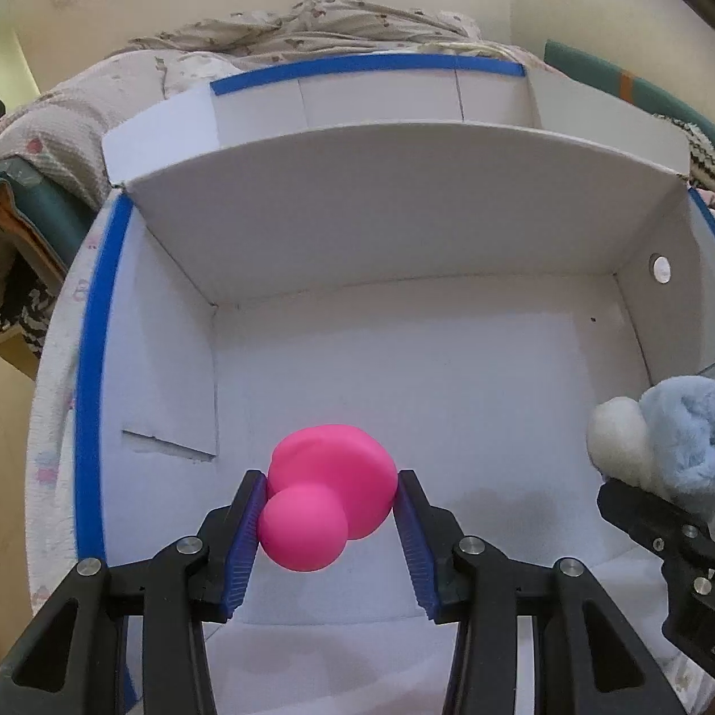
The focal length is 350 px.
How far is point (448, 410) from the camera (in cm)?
19.9
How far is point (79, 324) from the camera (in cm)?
26.6
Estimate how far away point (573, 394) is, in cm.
19.1
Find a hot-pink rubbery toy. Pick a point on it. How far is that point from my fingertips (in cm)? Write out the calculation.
Where the fingertips would meet: at (329, 478), depth ≈ 13.1 cm
Hot-pink rubbery toy: at (328, 500), depth ≈ 9.9 cm
Forward = object depth − fingertip depth = 9.9 − 13.1 = -3.2 cm
Right of the fingertips ≈ 0.0 cm
Down from the fingertips ≈ -0.2 cm
Straight-line distance = √(forward² + right² + down²) = √((-3.2)² + 0.0² + (-0.2)²) = 3.2 cm
